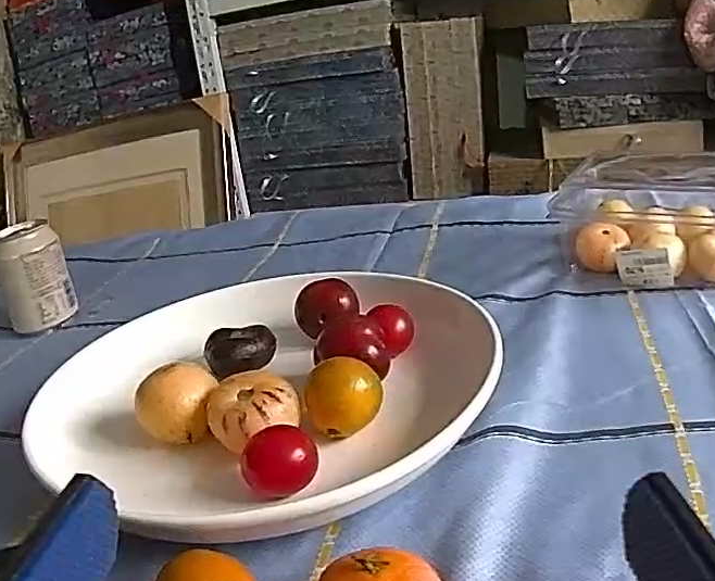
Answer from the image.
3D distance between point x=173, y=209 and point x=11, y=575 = 5 ft
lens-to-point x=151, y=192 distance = 5 ft
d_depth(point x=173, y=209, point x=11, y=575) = 4 ft
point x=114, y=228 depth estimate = 5 ft
